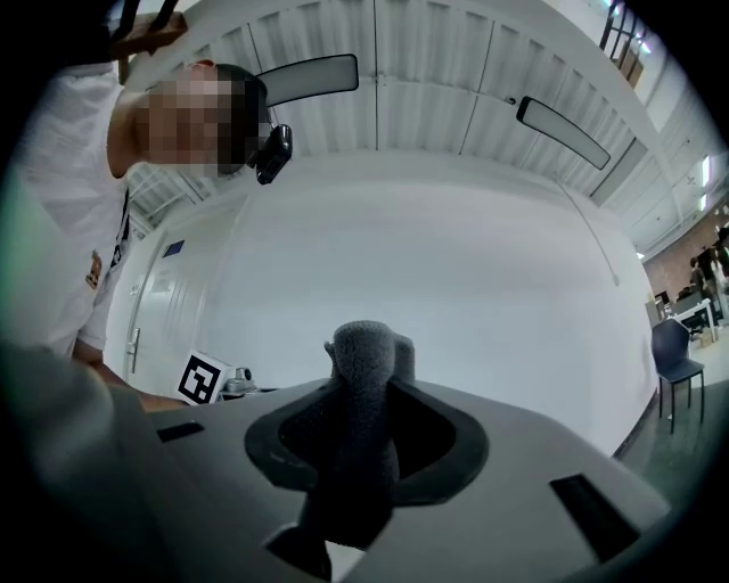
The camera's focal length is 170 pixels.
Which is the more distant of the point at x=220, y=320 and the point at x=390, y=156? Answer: point at x=390, y=156
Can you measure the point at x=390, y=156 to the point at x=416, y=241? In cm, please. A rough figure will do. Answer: 86
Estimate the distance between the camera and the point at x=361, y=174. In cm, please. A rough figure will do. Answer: 99
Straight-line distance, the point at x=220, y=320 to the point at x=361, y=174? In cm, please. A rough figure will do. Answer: 115
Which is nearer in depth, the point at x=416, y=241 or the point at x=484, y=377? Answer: point at x=484, y=377
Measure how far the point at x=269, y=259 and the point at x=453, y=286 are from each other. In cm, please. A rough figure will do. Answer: 85
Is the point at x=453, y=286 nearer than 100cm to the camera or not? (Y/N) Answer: Y
